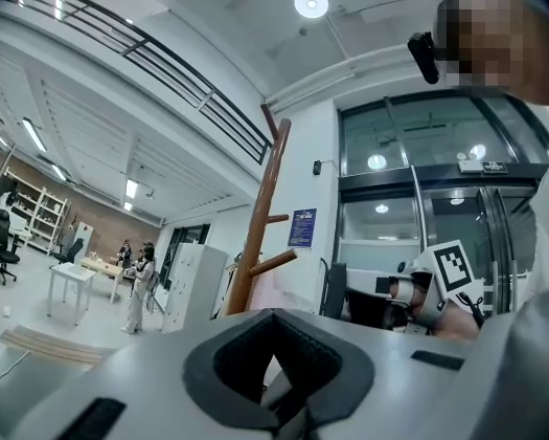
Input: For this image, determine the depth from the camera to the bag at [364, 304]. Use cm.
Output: 17.0
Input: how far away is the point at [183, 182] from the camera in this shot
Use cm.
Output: 281.2
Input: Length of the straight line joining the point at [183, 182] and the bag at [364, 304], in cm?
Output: 335.6
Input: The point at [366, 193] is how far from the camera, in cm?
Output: 185.3
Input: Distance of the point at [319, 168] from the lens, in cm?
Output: 195.9
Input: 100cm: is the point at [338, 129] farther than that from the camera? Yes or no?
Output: Yes.
